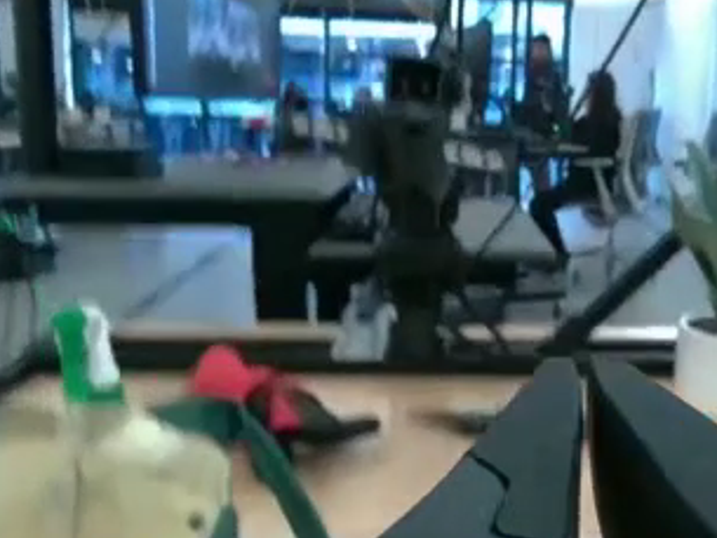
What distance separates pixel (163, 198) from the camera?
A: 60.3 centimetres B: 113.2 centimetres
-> B: 113.2 centimetres
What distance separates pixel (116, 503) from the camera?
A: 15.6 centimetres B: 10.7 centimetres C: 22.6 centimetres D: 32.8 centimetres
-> D: 32.8 centimetres
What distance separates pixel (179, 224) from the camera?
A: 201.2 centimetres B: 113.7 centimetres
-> B: 113.7 centimetres
